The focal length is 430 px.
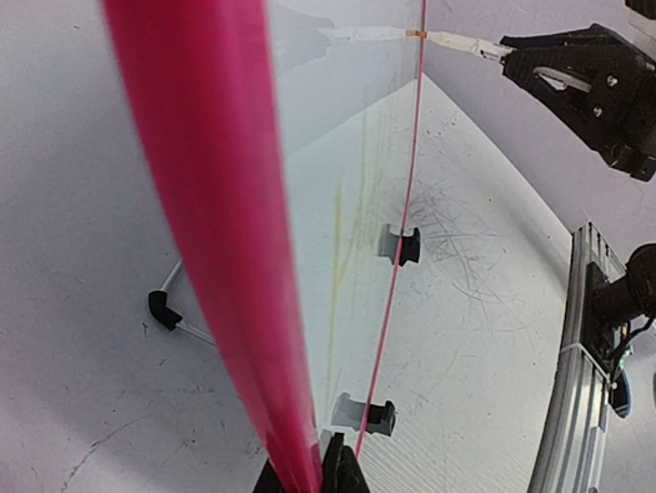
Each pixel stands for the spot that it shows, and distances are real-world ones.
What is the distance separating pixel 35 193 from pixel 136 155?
8.4 cm

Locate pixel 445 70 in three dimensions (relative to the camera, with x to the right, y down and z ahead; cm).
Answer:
(19.8, -29.3, 65.4)

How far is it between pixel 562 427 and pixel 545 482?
0.239 feet

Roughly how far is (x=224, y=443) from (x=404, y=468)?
5.26 inches

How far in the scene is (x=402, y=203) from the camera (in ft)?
1.389

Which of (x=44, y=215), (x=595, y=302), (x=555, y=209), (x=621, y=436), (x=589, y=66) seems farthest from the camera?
(x=555, y=209)

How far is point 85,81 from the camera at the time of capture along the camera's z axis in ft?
0.983

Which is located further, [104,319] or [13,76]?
[13,76]

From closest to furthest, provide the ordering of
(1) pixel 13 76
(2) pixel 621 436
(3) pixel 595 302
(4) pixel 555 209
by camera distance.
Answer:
(1) pixel 13 76 < (2) pixel 621 436 < (3) pixel 595 302 < (4) pixel 555 209

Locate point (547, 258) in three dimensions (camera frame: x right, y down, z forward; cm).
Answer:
(31.8, 1.7, 55.9)

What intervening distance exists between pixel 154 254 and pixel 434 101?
0.494m

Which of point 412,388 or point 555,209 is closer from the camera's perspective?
point 412,388

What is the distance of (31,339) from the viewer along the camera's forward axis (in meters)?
0.194

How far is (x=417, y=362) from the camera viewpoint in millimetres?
334

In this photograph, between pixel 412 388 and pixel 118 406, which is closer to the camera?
pixel 118 406

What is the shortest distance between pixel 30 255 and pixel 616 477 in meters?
0.645

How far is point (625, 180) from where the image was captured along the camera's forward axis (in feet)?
1.923

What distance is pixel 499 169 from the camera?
61.2 centimetres

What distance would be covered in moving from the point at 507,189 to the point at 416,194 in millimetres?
228

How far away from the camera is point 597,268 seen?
60.2 cm

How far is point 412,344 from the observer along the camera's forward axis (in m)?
0.342

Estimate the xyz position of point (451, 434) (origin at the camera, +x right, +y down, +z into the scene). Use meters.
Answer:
(0.101, 0.152, 0.313)

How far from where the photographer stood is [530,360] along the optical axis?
0.419 meters
